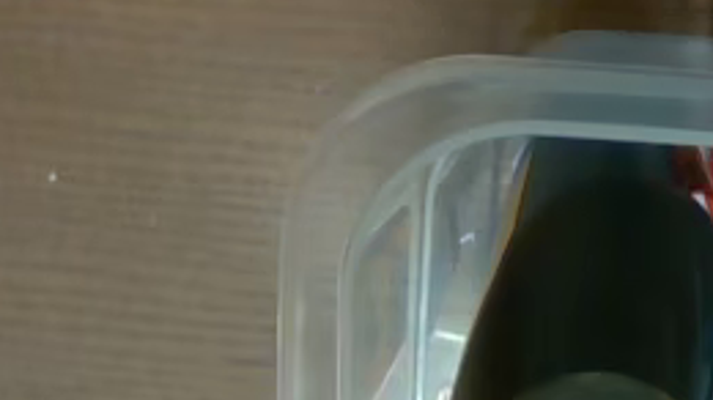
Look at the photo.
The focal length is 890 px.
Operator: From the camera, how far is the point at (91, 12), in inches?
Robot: Approximately 7.7 in.
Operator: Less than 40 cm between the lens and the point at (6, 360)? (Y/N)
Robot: Y.
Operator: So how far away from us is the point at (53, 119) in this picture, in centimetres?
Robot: Approximately 20.6 cm.
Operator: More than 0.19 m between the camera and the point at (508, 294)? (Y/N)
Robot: N.
